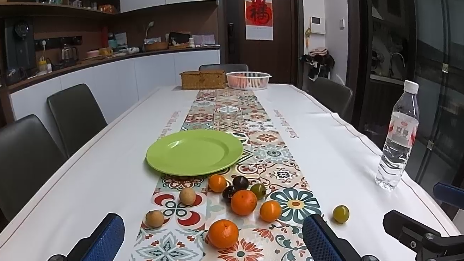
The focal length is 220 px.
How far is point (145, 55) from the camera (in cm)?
200.6
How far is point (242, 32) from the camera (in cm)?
229.6
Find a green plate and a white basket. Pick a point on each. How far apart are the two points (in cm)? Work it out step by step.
Green plate: pixel (201, 151), depth ≈ 51.8 cm
White basket: pixel (238, 80), depth ≈ 117.1 cm
Offset in the image plane ≈ 44.3 cm
Depth offset = 117.1 − 51.8 = 65.3 cm
Distance = √(offset in the image plane² + depth offset²) = √(44.3² + 65.3²) = 78.9 cm
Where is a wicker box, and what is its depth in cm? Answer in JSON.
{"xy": [208, 78], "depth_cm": 119.5}
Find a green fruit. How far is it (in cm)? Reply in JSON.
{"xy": [340, 212], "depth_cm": 28.9}
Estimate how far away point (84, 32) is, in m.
1.643
